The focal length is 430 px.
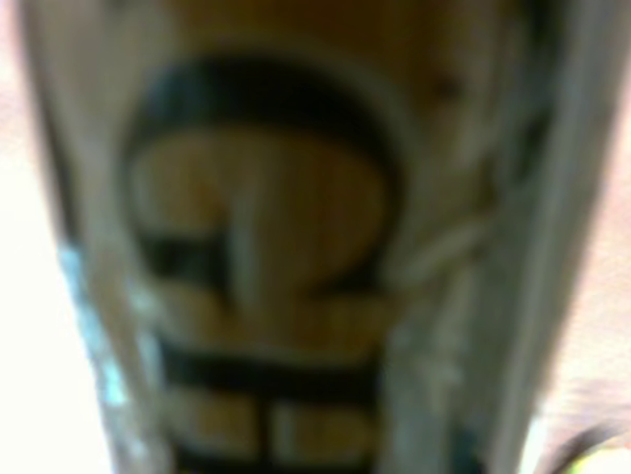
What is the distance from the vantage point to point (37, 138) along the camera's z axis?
265 mm

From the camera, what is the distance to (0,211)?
0.252 meters

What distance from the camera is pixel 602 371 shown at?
0.334 metres

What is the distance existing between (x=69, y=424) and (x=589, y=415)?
1.176 feet

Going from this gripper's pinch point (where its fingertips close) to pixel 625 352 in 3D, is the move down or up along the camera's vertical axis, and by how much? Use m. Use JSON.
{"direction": "down", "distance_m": 0.057}

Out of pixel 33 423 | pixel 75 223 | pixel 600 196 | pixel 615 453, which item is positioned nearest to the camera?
pixel 33 423

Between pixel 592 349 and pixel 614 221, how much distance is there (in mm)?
108

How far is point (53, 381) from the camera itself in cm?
24.2

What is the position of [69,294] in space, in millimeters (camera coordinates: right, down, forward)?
(-151, 35, 256)

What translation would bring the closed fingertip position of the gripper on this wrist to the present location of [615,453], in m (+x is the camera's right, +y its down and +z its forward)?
(0.226, 0.126, 0.225)

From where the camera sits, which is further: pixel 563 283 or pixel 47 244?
pixel 563 283

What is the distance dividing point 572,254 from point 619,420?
12.9cm

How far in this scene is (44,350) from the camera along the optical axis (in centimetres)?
24.4

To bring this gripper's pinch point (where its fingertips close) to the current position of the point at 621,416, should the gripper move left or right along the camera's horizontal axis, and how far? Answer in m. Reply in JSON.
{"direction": "right", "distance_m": 0.236}

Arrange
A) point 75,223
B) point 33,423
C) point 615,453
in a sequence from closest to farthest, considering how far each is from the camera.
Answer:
point 33,423 < point 75,223 < point 615,453

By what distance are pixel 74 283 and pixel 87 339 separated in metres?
0.035

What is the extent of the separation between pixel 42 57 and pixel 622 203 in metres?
0.451

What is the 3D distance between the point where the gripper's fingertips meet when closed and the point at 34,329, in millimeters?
222

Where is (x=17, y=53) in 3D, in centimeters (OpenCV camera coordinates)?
(-19.3, -11.9, 26.9)

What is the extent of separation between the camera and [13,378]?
0.238m

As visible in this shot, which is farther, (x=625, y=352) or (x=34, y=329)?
(x=625, y=352)

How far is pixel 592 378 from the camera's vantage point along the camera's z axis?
0.330 metres

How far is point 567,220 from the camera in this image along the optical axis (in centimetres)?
34.8

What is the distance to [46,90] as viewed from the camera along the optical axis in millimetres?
264

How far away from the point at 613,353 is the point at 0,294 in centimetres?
43.4

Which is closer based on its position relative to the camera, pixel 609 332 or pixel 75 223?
pixel 75 223

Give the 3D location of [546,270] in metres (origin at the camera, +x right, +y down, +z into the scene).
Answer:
(0.185, 0.027, 0.345)
